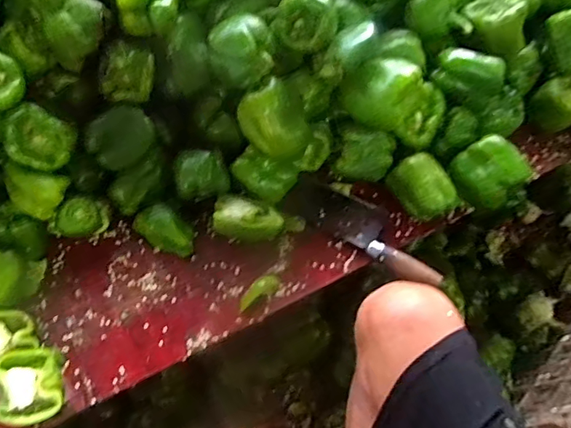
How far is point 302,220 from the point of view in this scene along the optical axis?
0.646m

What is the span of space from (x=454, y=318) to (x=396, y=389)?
94 millimetres

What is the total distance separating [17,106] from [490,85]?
577 mm

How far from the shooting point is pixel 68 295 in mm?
562

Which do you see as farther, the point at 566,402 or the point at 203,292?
the point at 566,402

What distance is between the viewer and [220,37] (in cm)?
53.7

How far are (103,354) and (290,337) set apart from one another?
0.329 m

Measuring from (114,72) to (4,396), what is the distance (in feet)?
1.253

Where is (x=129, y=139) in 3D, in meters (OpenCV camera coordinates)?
(-0.192, -0.091, 0.564)

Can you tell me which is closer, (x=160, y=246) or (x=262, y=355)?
(x=160, y=246)

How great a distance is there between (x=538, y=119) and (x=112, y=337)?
25.59 inches

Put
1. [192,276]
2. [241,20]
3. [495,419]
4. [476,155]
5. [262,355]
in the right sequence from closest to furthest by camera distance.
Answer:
[495,419] → [241,20] → [192,276] → [476,155] → [262,355]

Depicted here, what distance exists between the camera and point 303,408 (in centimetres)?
78.7

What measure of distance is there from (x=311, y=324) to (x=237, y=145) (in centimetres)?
33.5

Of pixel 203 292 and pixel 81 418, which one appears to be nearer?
pixel 203 292

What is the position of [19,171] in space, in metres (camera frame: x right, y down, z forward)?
(-0.305, -0.049, 0.506)

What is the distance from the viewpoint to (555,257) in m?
0.934

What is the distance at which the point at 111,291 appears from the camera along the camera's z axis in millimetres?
571

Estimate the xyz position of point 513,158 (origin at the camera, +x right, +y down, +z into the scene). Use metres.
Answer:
(0.273, -0.067, 0.648)

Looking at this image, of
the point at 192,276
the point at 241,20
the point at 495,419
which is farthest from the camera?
the point at 192,276

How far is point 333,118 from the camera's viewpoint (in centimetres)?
68.4

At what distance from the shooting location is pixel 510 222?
993mm

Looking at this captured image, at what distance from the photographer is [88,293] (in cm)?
56.5
